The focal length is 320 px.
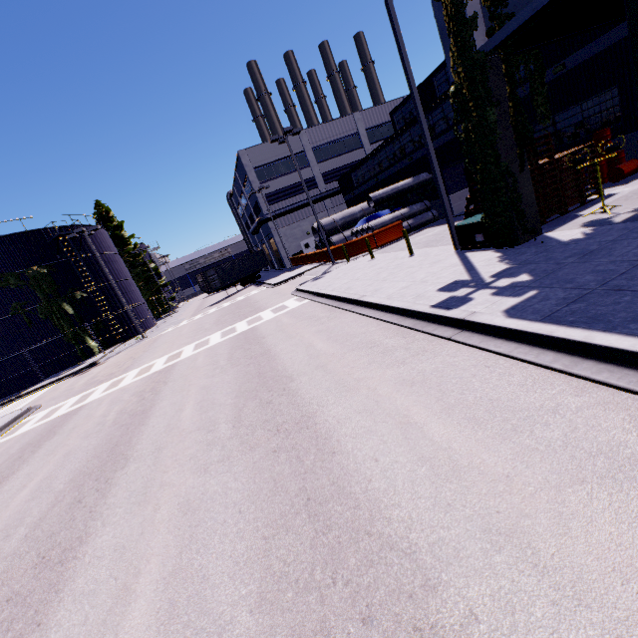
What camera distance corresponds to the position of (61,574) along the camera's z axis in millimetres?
4168

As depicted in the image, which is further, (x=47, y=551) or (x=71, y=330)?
(x=71, y=330)

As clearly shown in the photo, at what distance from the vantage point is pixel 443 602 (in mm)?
2328

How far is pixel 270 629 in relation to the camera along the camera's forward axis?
260cm

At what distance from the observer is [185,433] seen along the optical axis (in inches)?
267

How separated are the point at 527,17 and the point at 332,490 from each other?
994 cm

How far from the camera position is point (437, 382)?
4.96 meters

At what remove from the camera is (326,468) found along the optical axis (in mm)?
4117

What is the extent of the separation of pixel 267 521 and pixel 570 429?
134 inches

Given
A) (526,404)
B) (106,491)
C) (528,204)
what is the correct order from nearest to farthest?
(526,404) → (106,491) → (528,204)

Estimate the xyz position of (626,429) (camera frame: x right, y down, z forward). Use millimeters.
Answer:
(2924, 1047, 3033)

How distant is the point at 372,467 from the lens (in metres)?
3.83

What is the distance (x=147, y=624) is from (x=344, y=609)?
6.63 feet

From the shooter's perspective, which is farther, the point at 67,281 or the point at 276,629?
the point at 67,281

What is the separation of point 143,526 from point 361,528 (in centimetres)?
325

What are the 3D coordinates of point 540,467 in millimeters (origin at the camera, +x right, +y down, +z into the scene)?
(2093, 1397, 3010)

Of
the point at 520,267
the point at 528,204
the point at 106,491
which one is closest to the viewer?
the point at 106,491

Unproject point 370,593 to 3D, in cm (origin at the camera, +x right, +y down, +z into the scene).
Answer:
(41, 221, 257)

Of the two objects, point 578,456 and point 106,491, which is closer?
point 578,456

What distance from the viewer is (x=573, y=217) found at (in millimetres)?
10086

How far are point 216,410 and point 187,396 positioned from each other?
2222 mm

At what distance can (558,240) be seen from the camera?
27.3 ft

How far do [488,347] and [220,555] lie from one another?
185 inches
